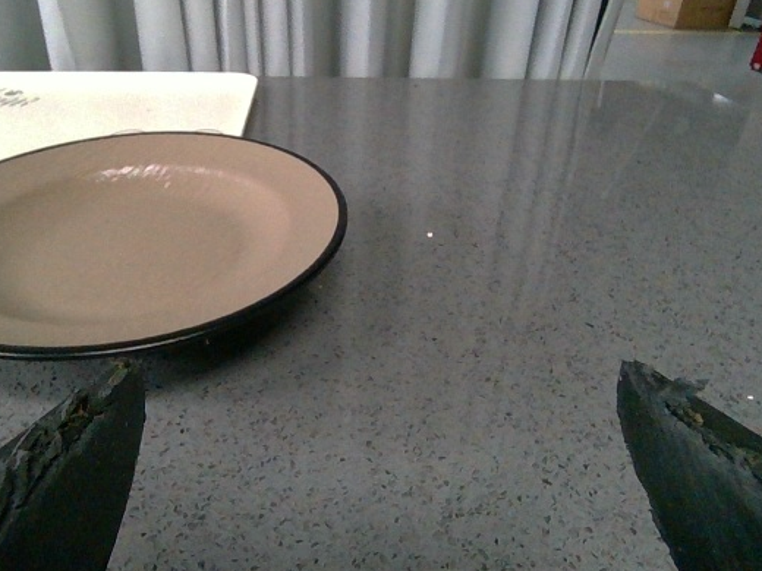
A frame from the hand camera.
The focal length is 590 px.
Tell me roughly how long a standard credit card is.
A standard credit card is about 8.6 centimetres long.
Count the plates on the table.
One plate
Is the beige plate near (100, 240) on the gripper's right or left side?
left
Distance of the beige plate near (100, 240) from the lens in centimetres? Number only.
32.3
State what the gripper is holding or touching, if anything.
The gripper isn't holding anything; its jaws are open and empty.
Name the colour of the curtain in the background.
Light grey
